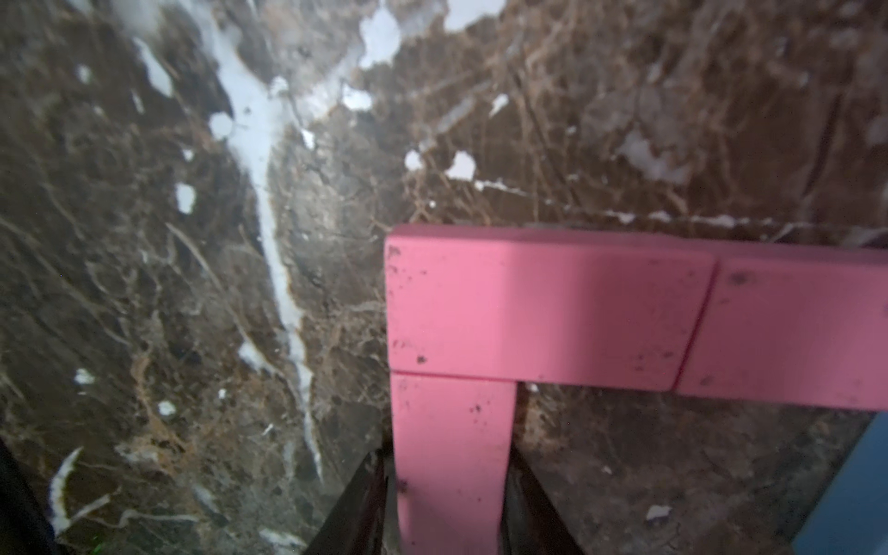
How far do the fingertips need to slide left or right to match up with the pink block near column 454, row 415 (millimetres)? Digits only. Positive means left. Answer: -3
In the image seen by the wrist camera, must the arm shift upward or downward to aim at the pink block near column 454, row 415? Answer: up
